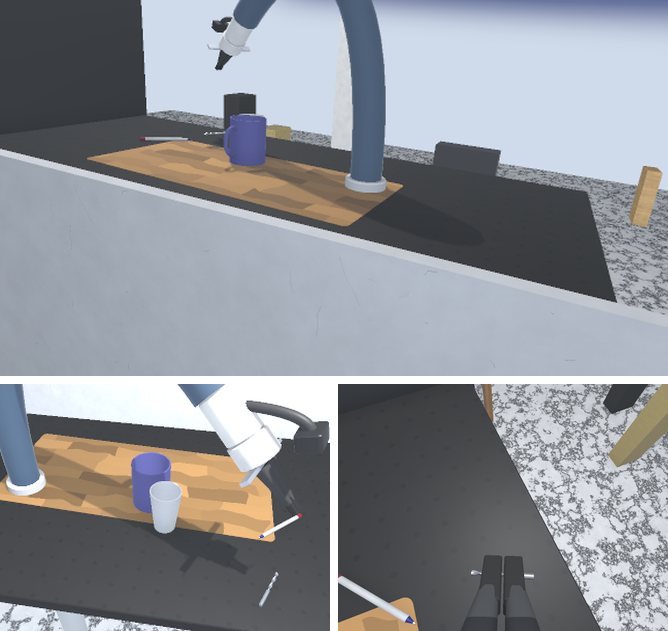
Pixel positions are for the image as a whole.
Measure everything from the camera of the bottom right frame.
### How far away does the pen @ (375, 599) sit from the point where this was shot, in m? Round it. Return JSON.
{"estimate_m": 0.27}

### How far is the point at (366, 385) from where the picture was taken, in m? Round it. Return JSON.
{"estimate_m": 0.37}

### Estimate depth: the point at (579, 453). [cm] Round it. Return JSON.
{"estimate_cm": 139}

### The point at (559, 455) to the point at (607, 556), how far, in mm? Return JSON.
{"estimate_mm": 690}

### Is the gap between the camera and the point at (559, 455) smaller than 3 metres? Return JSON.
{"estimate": true}

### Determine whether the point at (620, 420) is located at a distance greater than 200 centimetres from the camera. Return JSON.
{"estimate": false}

